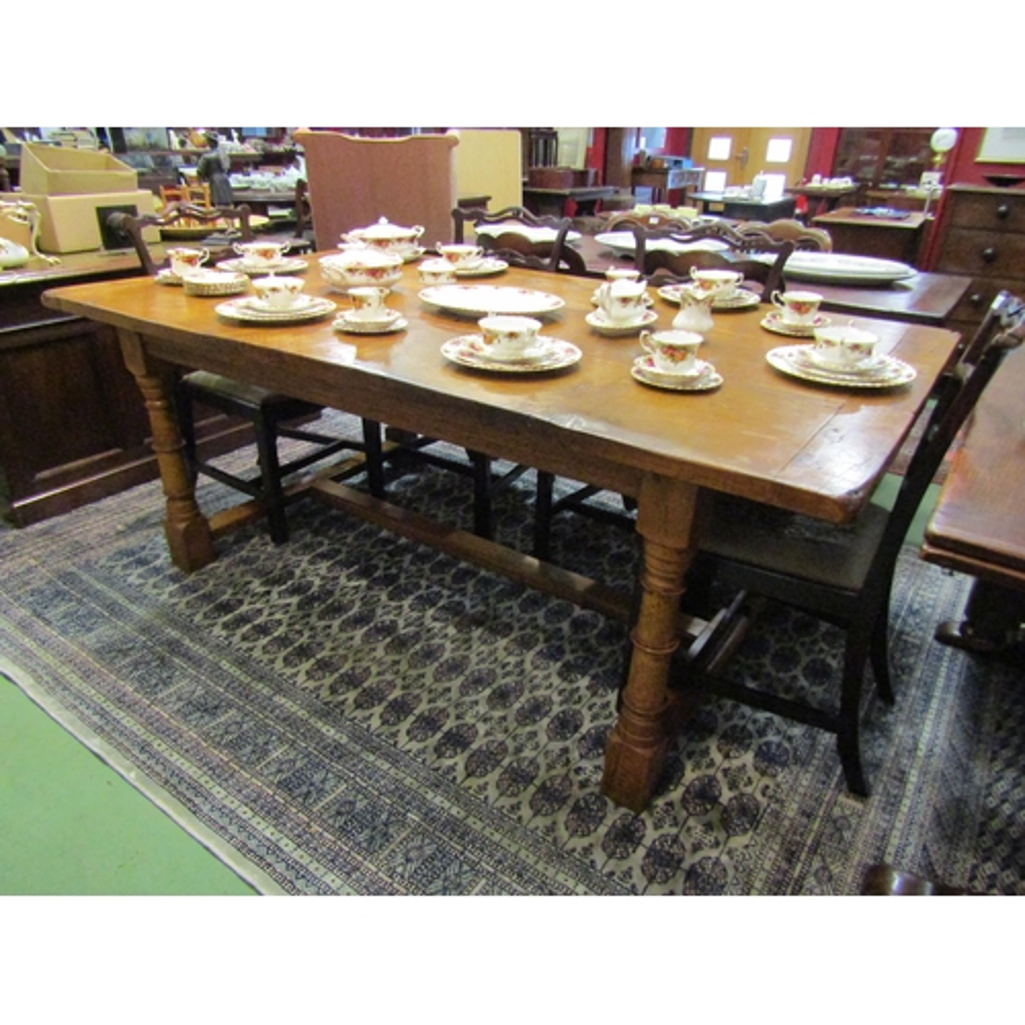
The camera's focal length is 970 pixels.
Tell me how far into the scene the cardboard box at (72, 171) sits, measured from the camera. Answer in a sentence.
The cardboard box at (72, 171) has a depth from the camera of 3.26 m.

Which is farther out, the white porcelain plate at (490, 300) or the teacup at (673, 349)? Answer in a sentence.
Of the white porcelain plate at (490, 300) and the teacup at (673, 349), the camera is farther from the white porcelain plate.

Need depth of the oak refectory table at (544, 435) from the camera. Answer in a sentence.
In camera coordinates, the oak refectory table at (544, 435) has a depth of 1.69 m.

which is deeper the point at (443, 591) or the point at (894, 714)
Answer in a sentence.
Comparing the point at (894, 714) and the point at (443, 591), the more distant object is the point at (443, 591).

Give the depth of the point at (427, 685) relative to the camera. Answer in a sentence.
The distance between the lens and the point at (427, 685) is 2.29 m.

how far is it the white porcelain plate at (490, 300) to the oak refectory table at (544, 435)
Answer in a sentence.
The oak refectory table at (544, 435) lies at a distance from the white porcelain plate at (490, 300) of about 0.73 m.

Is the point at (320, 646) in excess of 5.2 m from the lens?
No

